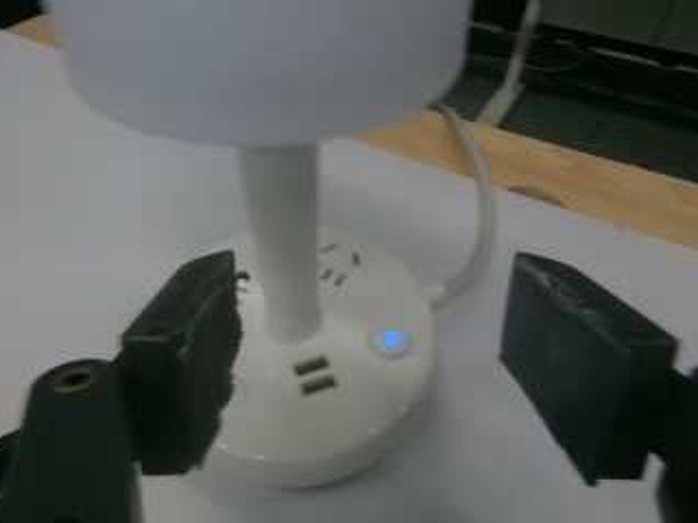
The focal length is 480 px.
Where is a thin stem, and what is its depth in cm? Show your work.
Pixel: (282, 247)
Opposite edges: (253, 244), (314, 243)
Size in the image = sqrt((314 - 253)^2 + (244 - 243)^2) = 61 px
Actual size: about 2.0 cm
Distance = focal length * actual size / size in the image = 480 * 2.0 / 61 = 15.7 cm
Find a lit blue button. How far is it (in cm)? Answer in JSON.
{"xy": [391, 338], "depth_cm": 18.6}
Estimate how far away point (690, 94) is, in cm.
171.1
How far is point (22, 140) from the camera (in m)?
0.332
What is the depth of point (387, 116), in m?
0.086
